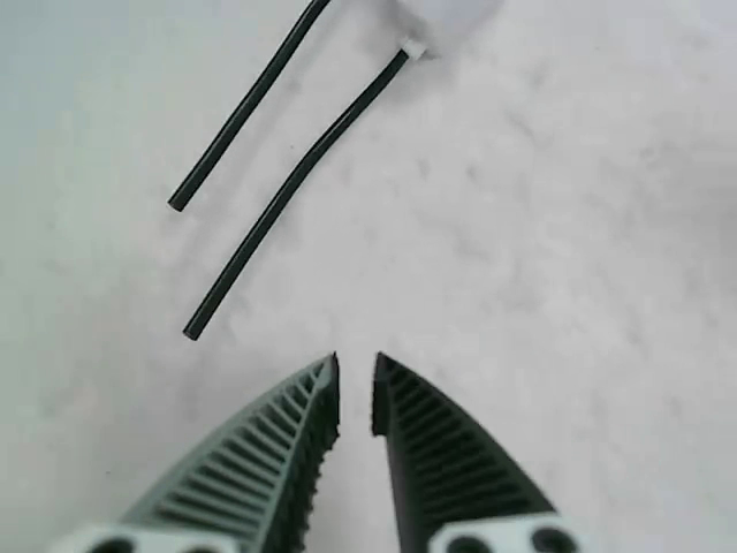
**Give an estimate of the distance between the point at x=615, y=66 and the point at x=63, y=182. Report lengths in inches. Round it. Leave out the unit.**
7

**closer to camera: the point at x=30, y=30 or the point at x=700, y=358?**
point at x=700, y=358

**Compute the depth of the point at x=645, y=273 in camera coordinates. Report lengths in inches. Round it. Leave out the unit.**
6

